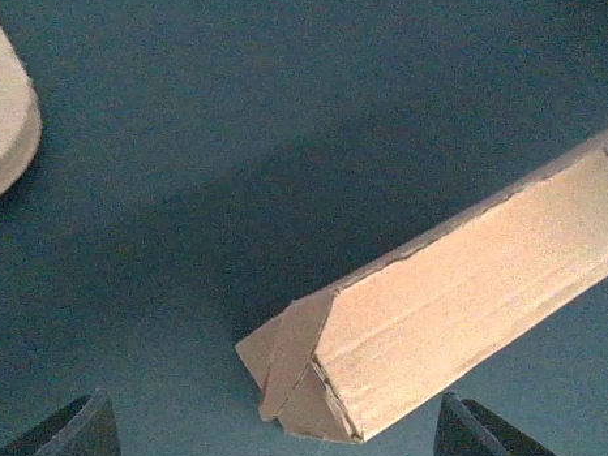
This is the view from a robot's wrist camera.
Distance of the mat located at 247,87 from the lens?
approx. 12.5 inches

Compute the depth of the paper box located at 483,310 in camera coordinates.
approx. 7.9 inches

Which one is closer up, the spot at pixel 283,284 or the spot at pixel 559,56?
the spot at pixel 283,284

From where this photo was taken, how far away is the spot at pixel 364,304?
approx. 7.4 inches

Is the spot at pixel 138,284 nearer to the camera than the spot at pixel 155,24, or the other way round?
the spot at pixel 138,284

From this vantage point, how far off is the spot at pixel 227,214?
approx. 11.2 inches

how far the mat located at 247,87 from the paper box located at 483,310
approx. 7.7 inches

